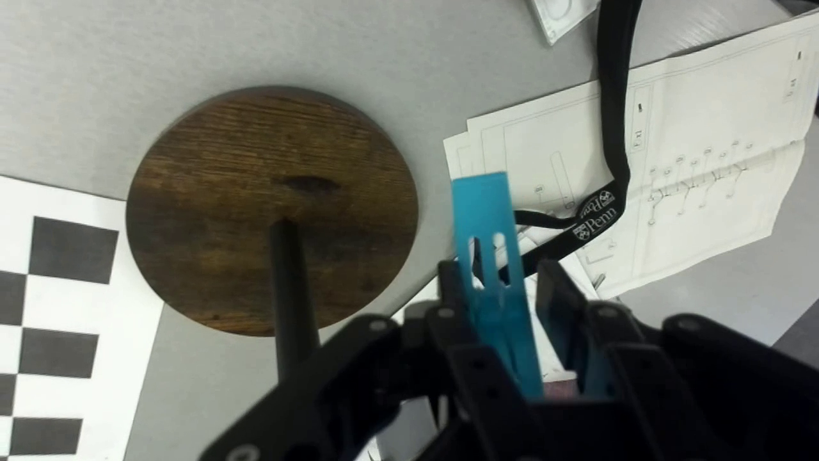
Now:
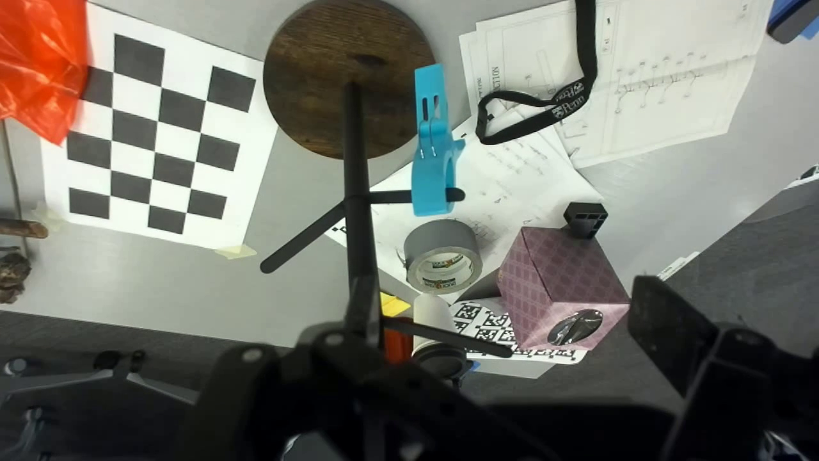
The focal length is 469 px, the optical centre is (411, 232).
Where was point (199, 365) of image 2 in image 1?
out of view
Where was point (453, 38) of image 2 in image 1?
[435, 143]
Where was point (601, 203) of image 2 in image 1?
hidden
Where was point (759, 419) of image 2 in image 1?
on the gripper
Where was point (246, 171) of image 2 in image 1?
[112, 375]
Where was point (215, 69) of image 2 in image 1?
[39, 221]
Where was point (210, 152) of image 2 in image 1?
[45, 354]
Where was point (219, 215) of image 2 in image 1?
[70, 448]
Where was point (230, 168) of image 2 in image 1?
[84, 373]
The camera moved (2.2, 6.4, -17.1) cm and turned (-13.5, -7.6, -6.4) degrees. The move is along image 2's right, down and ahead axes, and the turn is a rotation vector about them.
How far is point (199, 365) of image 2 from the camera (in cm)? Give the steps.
Match in image 1: out of view, so can't triangulate
Depth ~ 201.8 cm
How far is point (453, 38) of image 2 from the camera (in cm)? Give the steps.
Match in image 1: (435, 143)
Lens distortion: small
Corrected for the turn = (435, 143) rotated by (13.5, 7.6, 6.4) degrees = (520, 25)
Disparity in x = 520 - 453 = 67 px
Pixels from centre = 520 - 411 = 109 px
Depth = (focal length * move right - pixels from centre * move ahead) / disparity = (469 * 2.2 - 109 * (-17.1)) / 67 = (1031.8 - (-1863.9)) / 67 = 2895.7 / 67 = 43.2 cm
